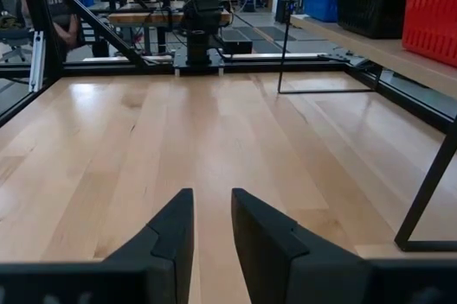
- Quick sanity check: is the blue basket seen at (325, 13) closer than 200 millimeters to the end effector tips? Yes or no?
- no
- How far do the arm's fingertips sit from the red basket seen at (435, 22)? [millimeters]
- about 263 millimeters
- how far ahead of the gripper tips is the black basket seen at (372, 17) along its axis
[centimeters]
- about 25.4 centimeters
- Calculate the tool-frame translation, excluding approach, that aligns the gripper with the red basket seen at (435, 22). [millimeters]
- 193 millimeters right, 78 millimeters up
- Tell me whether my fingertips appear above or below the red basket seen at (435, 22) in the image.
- below
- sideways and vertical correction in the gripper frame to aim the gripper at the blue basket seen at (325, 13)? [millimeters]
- 194 millimeters right, 111 millimeters up
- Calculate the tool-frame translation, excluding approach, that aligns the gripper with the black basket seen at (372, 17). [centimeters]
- 19.6 centimeters right, 9.2 centimeters up
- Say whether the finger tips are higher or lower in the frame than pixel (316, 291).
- higher
